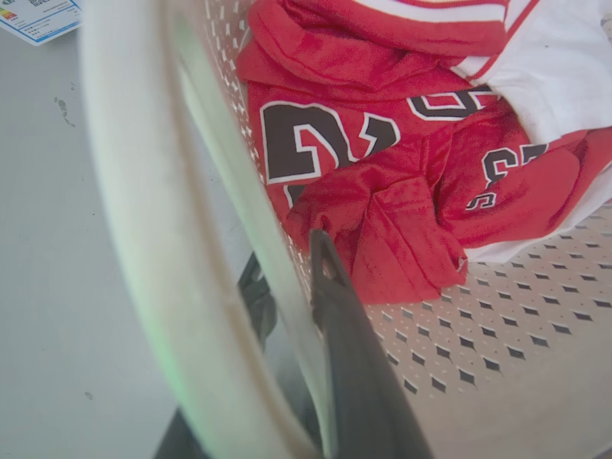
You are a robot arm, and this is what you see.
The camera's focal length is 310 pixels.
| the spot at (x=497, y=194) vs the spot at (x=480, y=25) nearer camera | the spot at (x=480, y=25) |
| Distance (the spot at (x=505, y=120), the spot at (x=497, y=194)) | 48 mm |
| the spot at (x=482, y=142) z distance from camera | 203 mm |
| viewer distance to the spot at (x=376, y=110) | 203 mm |
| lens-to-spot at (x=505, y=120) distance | 198 mm |
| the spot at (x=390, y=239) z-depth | 213 mm |
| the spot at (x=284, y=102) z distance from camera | 201 mm |
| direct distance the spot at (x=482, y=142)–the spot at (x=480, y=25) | 69 mm |
